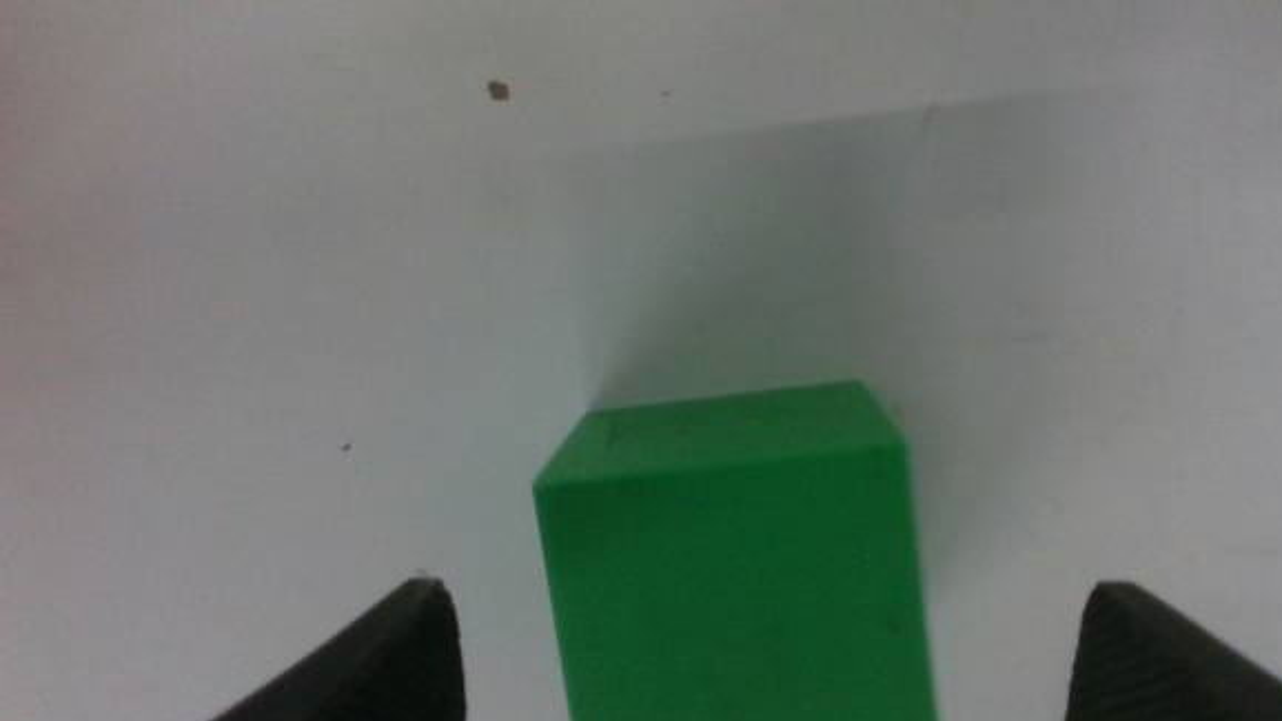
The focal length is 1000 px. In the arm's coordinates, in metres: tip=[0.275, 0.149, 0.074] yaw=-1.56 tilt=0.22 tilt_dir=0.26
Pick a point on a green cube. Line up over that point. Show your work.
Green cube: pixel (726, 502)
Going straight down, the gripper lands at: (766, 625)
Error right in the image: about -0.006 m
Error up in the image: about 0.016 m
Image right, in the arm's axes = (cos(yaw), sin(yaw)) = (cos(-1.56), sin(-1.56)) = (0.011, -1.000)
Image up, in the arm's axes = (-sin(yaw), cos(yaw)) = (1.000, 0.011)
Move = error right * image right + error up * image up = -0.006 * (0.011, -1.000) + 0.016 * (1.000, 0.011) = (0.016, 0.006) m
Goal = tip + move = (0.275, 0.149) + (0.016, 0.006) = (0.291, 0.155) m
Length of the move = sqrt(0.016^2 + 0.006^2) = 0.017 m
Lined up to begin with (within 0.02 m)? 0.017 < 0.02, so yes
